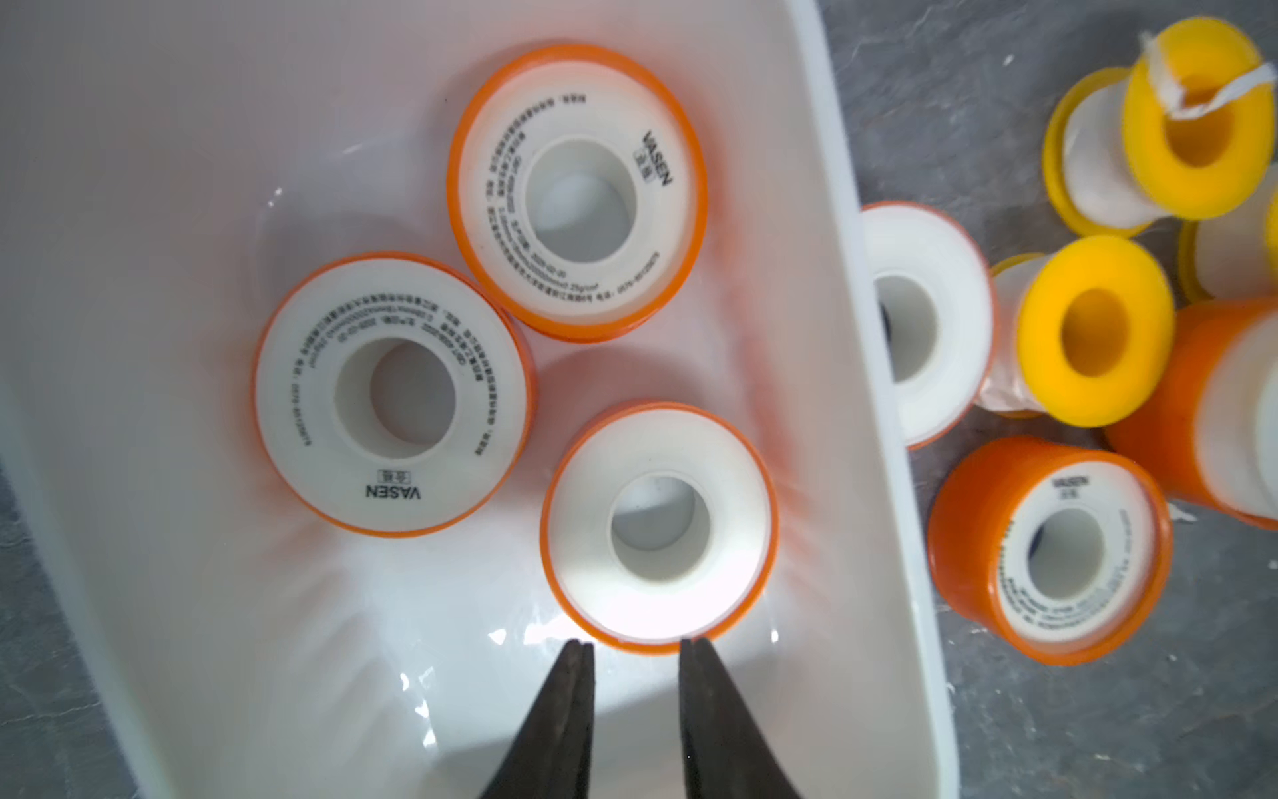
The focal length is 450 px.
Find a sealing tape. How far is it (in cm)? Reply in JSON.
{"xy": [393, 487], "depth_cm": 12.0}
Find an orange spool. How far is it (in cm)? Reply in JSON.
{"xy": [1049, 525], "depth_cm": 16.6}
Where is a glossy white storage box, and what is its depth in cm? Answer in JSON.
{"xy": [223, 142], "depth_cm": 11.2}
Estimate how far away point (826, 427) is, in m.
0.11
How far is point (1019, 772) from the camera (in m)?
0.19
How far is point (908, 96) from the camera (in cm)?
15.6
